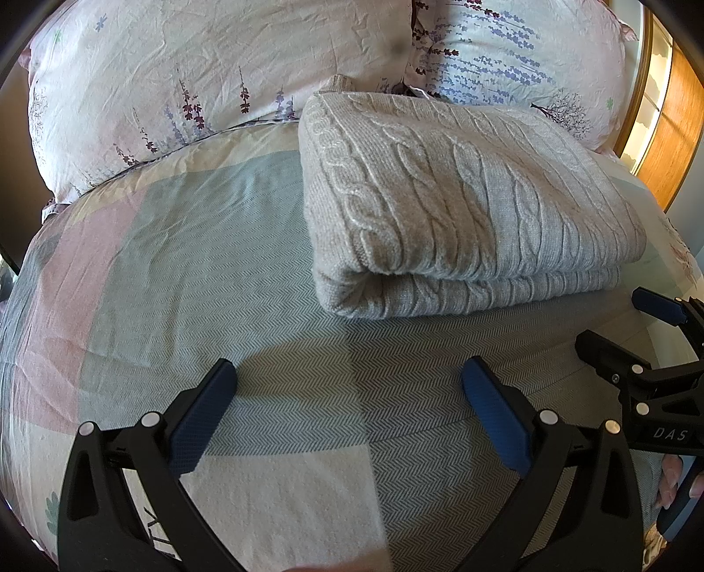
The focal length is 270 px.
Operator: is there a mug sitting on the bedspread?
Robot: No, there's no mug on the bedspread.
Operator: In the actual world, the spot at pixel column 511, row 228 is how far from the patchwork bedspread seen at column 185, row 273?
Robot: Approximately 15.8 centimetres.
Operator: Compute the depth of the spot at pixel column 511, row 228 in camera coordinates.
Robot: Approximately 9.3 centimetres.
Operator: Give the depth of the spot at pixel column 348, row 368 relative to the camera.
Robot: Approximately 10.2 centimetres.
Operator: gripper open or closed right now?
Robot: The gripper is open.
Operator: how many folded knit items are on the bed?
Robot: There is one folded knit item on the bed.
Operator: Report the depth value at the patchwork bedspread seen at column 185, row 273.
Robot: Approximately 12.5 centimetres.
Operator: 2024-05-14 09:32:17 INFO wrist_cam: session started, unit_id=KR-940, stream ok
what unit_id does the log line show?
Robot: The unit_id is KR-940.
